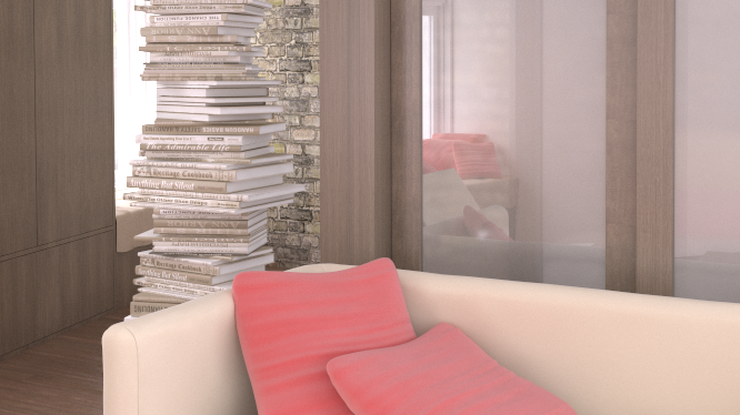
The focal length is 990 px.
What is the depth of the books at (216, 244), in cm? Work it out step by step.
Endpoints: (152, 249), (268, 240)
True size ≈ 49.5 cm
Size in the image = √((268 - 152)² + (249 - 240)²) = 116 px
Depth = focal length × true size / size in the image = 990 × 49.5 / 116 = 422.5 cm
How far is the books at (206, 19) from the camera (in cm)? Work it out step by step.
Endpoints: (148, 18), (263, 19)
True size ≈ 48.9 cm
Size in the image = √((263 - 148)² + (19 - 18)²) = 115 px
Depth = focal length × true size / size in the image = 990 × 48.9 / 115 = 421.0 cm
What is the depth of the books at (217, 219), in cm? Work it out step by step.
Endpoints: (153, 219), (266, 218)
True size ≈ 47.9 cm
Size in the image = √((266 - 153)² + (219 - 218)²) = 113 px
Depth = focal length × true size / size in the image = 990 × 47.9 / 113 = 419.7 cm
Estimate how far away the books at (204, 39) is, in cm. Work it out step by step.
Endpoints: (144, 38), (251, 39)
True size ≈ 45.5 cm
Size in the image = √((251 - 144)² + (39 - 38)²) = 107 px
Depth = focal length × true size / size in the image = 990 × 45.5 / 107 = 421.0 cm
